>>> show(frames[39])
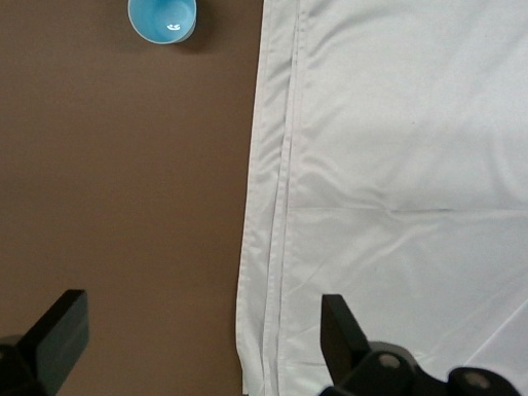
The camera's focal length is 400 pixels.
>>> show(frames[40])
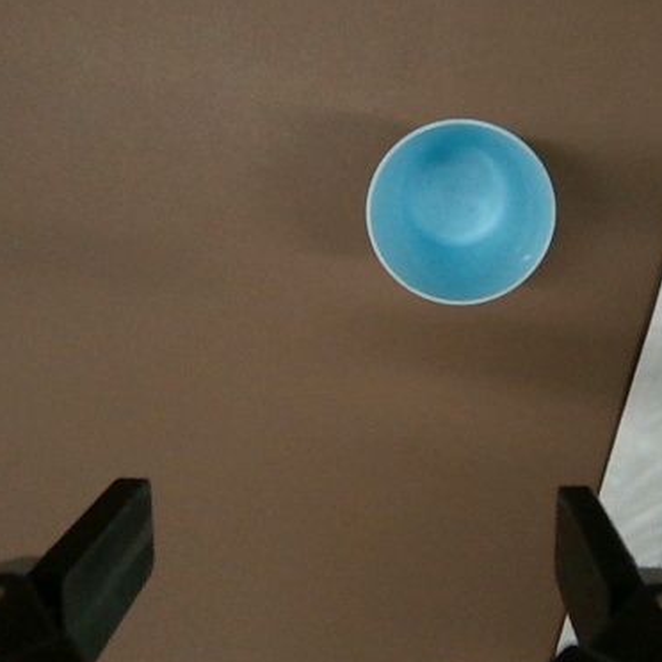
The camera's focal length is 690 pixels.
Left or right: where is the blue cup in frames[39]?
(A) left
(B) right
A
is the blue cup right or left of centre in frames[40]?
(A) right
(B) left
A
